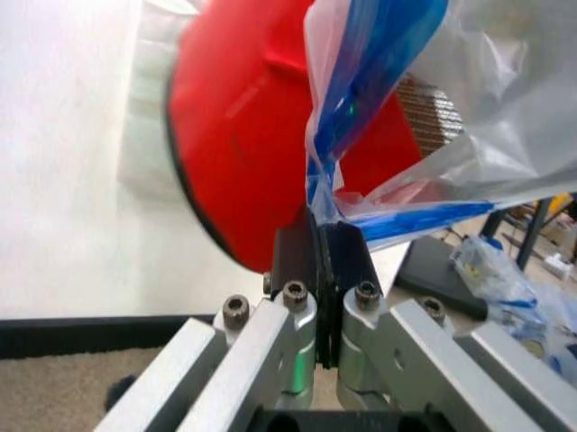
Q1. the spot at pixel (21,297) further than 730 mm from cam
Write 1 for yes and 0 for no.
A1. 0

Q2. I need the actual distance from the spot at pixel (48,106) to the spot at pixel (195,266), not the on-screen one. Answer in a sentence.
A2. The real-world distance between the spot at pixel (48,106) and the spot at pixel (195,266) is approximately 249 mm.

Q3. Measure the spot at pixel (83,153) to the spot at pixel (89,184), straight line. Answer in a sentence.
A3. The segment joining the spot at pixel (83,153) and the spot at pixel (89,184) has a length of 31 mm.

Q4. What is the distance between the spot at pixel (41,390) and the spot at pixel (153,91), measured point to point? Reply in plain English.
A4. Straight-line distance, the spot at pixel (41,390) to the spot at pixel (153,91): 329 mm.

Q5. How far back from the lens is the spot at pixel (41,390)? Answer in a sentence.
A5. Relative to the camera, the spot at pixel (41,390) sits at a depth of 382 mm.

